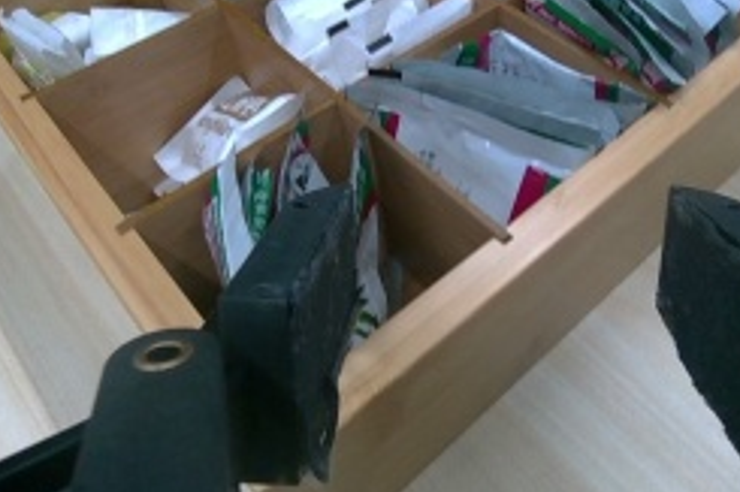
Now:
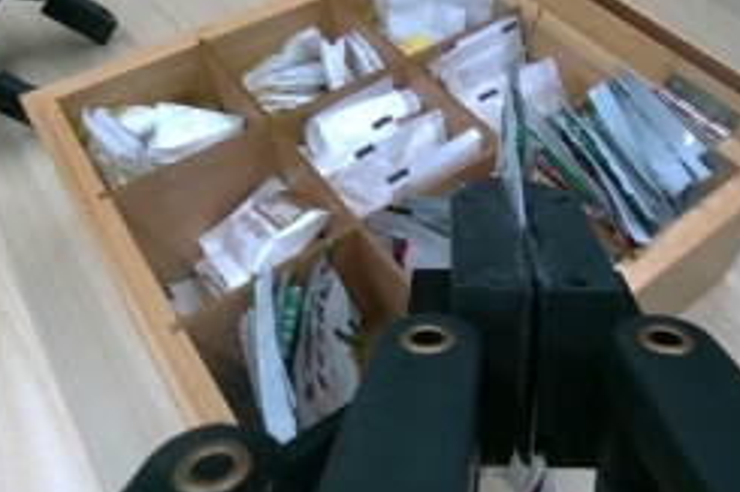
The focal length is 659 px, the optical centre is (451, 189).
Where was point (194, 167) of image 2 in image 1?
[136, 62]
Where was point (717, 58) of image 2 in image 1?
out of view
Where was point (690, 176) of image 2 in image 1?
[722, 8]
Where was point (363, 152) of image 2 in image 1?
[336, 29]
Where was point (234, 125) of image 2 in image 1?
[181, 19]
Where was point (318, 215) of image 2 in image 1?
[289, 99]
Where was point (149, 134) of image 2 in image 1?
[85, 43]
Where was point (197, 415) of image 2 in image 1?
[157, 321]
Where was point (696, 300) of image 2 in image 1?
[728, 177]
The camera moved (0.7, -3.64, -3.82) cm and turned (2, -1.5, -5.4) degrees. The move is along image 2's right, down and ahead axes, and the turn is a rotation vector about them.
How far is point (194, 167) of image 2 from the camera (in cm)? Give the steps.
In image 1: (136, 62)
Lens distortion: small
Corrected for the turn = (136, 62) rotated by (-2, 1.5, 5.4) degrees = (171, 59)
Disparity in y = 59 - 167 = -108 px
Pixels from centre = 59 - 189 = -130 px
Depth = (focal length · move down - pixels from centre · move ahead) / disparity = (659 · (-3.64) - (-130) · (-3.82)) / (-108) = (-2398.76 - 496.6) / (-108) = -2895.36 / (-108) = 26.8 cm
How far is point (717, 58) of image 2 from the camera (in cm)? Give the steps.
In image 1: out of view, so can't triangulate
Depth ≈ 28.3 cm
